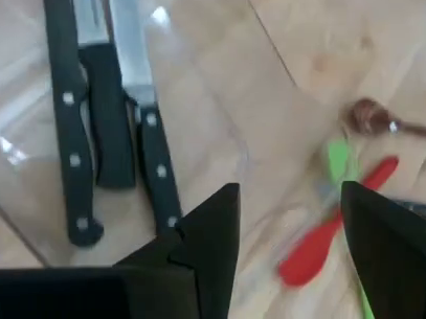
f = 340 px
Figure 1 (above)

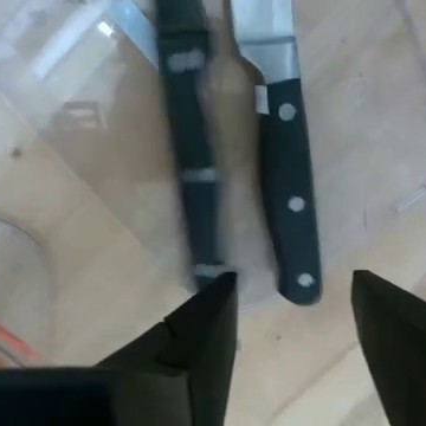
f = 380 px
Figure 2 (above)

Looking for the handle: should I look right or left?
right
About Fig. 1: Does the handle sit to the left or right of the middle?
left
